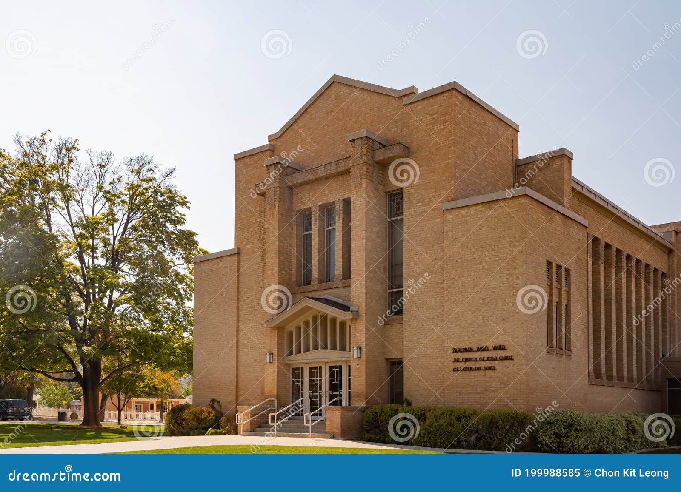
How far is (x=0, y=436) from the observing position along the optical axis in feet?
91.8

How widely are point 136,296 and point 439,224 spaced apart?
1886 cm

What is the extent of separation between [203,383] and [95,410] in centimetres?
1089

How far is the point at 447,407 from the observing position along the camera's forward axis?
21953 mm

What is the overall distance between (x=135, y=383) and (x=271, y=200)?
20449mm

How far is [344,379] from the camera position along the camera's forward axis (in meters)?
25.7

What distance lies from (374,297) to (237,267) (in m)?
7.92

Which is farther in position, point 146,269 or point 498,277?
point 146,269

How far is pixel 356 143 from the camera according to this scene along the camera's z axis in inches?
1026

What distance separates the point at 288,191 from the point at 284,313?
523 centimetres

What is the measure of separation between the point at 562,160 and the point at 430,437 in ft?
40.0

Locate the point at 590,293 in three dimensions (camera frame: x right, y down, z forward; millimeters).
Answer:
(9745, 1838, 27266)

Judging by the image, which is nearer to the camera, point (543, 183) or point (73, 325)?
point (543, 183)

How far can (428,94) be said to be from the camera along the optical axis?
25.3 m

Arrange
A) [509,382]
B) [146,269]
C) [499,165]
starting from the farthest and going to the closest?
[146,269] > [499,165] > [509,382]

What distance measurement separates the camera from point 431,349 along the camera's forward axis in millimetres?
23531

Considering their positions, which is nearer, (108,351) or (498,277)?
(498,277)

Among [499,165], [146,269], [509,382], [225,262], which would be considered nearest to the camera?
[509,382]

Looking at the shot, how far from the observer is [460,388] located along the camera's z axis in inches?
883

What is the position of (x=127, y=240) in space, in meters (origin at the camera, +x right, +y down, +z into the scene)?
(-11.76, -0.28, 38.59)

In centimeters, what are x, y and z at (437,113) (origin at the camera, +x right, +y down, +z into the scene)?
(346, -473, 2505)

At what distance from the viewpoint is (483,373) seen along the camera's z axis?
72.4 feet

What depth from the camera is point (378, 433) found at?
2275cm
